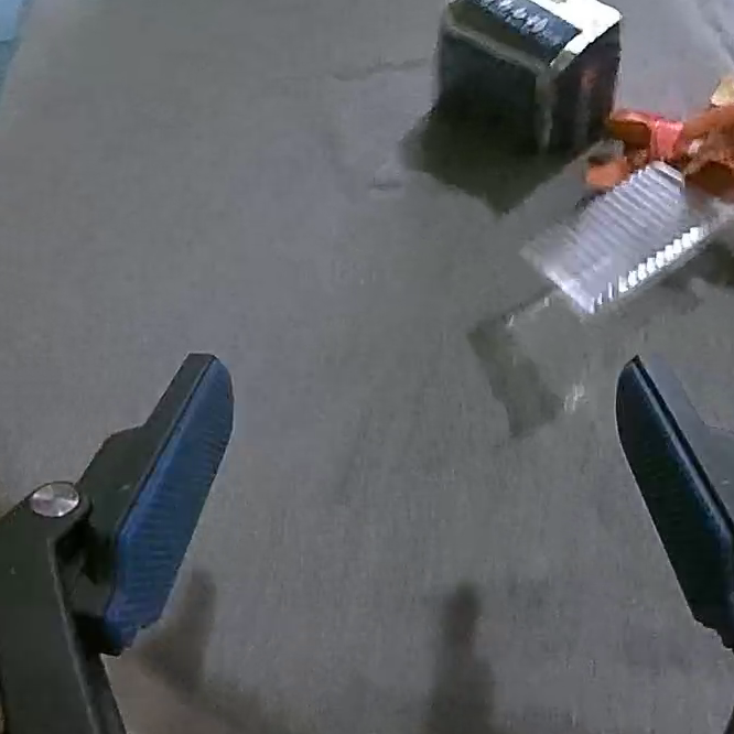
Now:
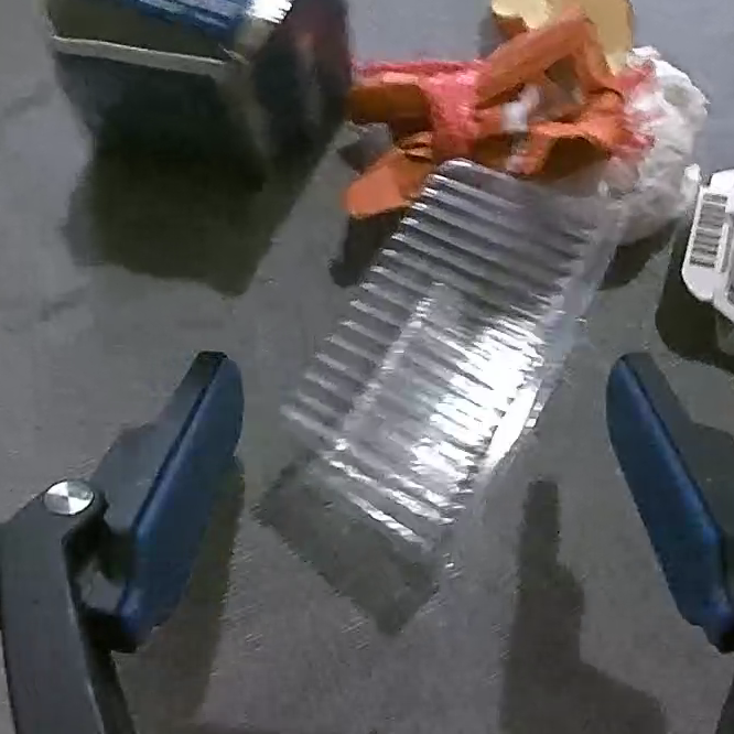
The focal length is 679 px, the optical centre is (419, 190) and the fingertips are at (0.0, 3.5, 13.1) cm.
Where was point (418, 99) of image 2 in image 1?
[645, 132]
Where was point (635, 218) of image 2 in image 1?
out of view
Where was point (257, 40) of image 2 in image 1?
[564, 62]
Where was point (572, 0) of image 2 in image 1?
out of view
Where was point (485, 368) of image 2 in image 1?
[626, 287]
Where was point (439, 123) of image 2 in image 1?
[653, 147]
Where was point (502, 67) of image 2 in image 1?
[697, 121]
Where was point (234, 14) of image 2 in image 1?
[556, 45]
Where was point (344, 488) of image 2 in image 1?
[523, 336]
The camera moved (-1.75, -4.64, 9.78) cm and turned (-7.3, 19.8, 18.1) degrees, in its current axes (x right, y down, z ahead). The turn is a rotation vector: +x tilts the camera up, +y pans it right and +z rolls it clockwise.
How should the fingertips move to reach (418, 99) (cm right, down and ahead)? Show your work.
Match in image 1: (645, 132)
Lens distortion: too large to triangulate
Depth ≈ 16.7 cm
Right of the camera = (x - centre x) × depth / focal length = (418 - 419) × 16.7 / 679 = 0.0 cm
Down from the camera = (y - centre y) × depth / focal length = (99 - 190) × 16.7 / 679 = -2.2 cm
From the fingertips = (right, down, depth) - fingertips = (0.0, -2.2, 16.7) - (0.0, 3.5, 13.1) = (0.0, -5.7, 3.6) cm
Between the fingers? no
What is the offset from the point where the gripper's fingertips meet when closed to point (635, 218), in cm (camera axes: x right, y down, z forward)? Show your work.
Match in image 1: out of view, so can't triangulate
Depth ≈ 16.5 cm
Right of the camera ≈ 5.4 cm
Down from the camera ≈ 0.7 cm
From the fingertips = (right, down, depth) - fingertips = (5.4, 0.7, 16.5) - (0.0, 3.5, 13.1) = (5.4, -2.8, 3.4) cm
Between the fingers? no
